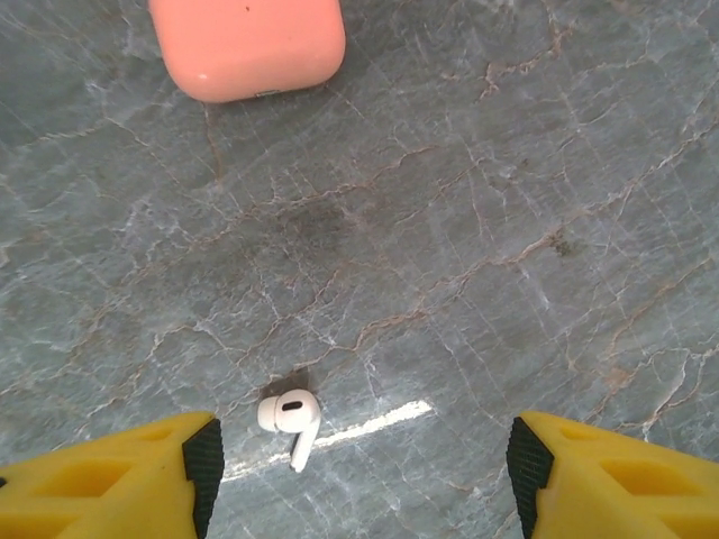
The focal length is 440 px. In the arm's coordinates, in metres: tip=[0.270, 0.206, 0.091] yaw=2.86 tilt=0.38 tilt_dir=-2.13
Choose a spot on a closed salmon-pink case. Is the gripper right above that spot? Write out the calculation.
Closed salmon-pink case: at (248, 43)
Where the gripper would land: (343, 338)
Error right in the picture ~ -0.031 m
Error up in the picture ~ 0.100 m
Picture right, in the arm's axes = (cos(yaw), sin(yaw)) = (cos(2.86), sin(2.86)) = (-0.961, 0.278)
Picture up, in the arm's axes = (-sin(yaw), cos(yaw)) = (-0.278, -0.961)
Move = error right * picture right + error up * picture up = -0.031 * (-0.961, 0.278) + 0.100 * (-0.278, -0.961) = (0.002, -0.105) m
Goal = tip + move = (0.270, 0.206) + (0.002, -0.105) = (0.272, 0.101) m
Distance to move = sqrt(0.002**2 + (-0.105)**2) = 0.105 m
Lined up (within 0.02 m)? 0.105 >= 0.02, so no
